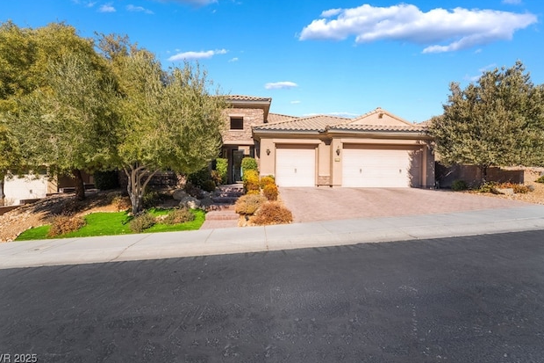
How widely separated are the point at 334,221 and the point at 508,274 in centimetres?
549

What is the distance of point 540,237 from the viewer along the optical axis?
767 cm

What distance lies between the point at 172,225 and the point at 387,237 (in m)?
7.79

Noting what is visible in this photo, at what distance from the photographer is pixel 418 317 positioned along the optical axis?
3.78 meters

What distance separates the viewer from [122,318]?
404cm

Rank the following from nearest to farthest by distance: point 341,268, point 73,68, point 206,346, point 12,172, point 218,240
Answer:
point 206,346 → point 341,268 → point 218,240 → point 73,68 → point 12,172

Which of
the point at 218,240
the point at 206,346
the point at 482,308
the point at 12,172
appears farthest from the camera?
the point at 12,172

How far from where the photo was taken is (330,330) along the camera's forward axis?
352cm

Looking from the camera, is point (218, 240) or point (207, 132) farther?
point (207, 132)

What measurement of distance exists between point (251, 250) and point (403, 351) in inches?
186

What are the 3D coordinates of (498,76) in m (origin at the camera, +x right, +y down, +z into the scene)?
(12.15, -5.60, 14.74)

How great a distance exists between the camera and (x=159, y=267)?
6.26 meters

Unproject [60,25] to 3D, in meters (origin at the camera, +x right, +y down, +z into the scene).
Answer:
(-10.26, -7.54, 13.08)

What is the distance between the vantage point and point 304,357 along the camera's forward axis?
3037 millimetres

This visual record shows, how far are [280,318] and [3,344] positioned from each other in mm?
3712

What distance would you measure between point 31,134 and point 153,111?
14.5ft

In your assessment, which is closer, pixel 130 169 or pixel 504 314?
pixel 504 314

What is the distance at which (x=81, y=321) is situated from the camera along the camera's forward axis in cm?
403

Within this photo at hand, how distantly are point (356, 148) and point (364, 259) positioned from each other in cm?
1339

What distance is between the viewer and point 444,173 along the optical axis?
19589 millimetres

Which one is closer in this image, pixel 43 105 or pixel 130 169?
pixel 43 105

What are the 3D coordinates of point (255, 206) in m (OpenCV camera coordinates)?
(-0.69, 1.04, 11.49)

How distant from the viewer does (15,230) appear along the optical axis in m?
12.3
